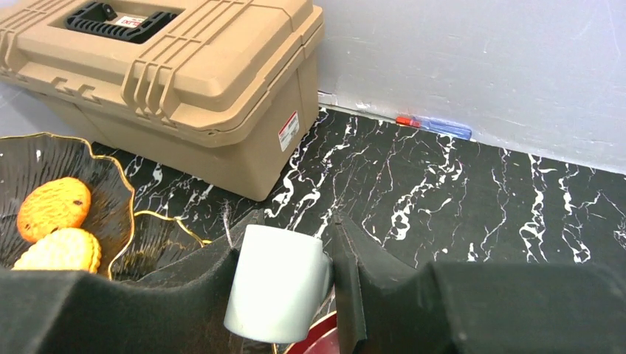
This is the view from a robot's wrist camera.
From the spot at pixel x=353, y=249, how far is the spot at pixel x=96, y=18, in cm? That's roughly 49.7 cm.
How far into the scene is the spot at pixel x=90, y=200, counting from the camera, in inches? Around 7.5 in.
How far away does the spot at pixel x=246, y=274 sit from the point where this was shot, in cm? 9.4 cm, roughly.
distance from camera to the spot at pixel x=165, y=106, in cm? Somewhere near 30.9 cm.
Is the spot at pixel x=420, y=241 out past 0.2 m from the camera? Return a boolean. true
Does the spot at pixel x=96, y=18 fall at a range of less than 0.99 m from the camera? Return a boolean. true
